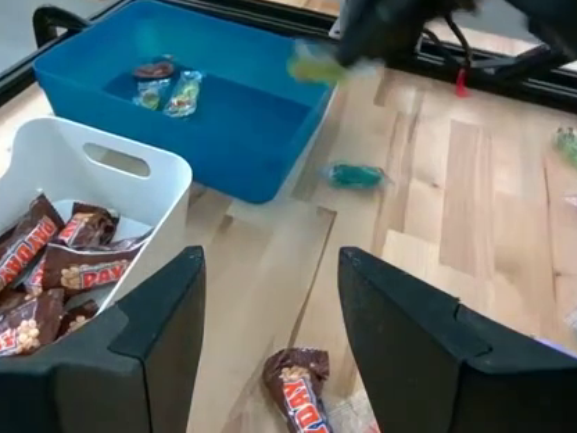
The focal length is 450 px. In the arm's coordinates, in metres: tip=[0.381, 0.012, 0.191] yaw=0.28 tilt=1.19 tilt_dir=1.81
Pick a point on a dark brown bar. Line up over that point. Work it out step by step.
Dark brown bar: pixel (301, 392)
Spot straight below the gripper: below the picture
Error right in the picture ~ 0.045 m
Error up in the picture ~ 0.043 m
Picture right, in the arm's axes = (cos(yaw), sin(yaw)) = (cos(0.28), sin(0.28)) = (0.961, 0.276)
Picture up, in the arm's axes = (-sin(yaw), cos(yaw)) = (-0.276, 0.961)
Move = error right * picture right + error up * picture up = 0.045 * (0.961, 0.276) + 0.043 * (-0.276, 0.961) = (0.031, 0.054) m
New position = tip + move = (0.381, 0.012) + (0.031, 0.054) = (0.412, 0.066) m
Distance to move = sqrt(0.031**2 + 0.054**2) = 0.062 m
Lined up already (within 0.02 m)? 0.062 >= 0.02, so no
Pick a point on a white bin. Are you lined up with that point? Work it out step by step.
White bin: pixel (111, 161)
Spot straight below the gripper: below the picture
Error right in the picture ~ -0.094 m
Error up in the picture ~ 0.213 m
Picture right, in the arm's axes = (cos(yaw), sin(yaw)) = (cos(0.28), sin(0.28)) = (0.961, 0.276)
Picture up, in the arm's axes = (-sin(yaw), cos(yaw)) = (-0.276, 0.961)
Move = error right * picture right + error up * picture up = -0.094 * (0.961, 0.276) + 0.213 * (-0.276, 0.961) = (-0.149, 0.179) m
New position = tip + move = (0.381, 0.012) + (-0.149, 0.179) = (0.232, 0.191) m
Distance to move = sqrt((-0.149)**2 + 0.179**2) = 0.233 m
Lined up (within 0.02 m)? 0.233 >= 0.02, so no
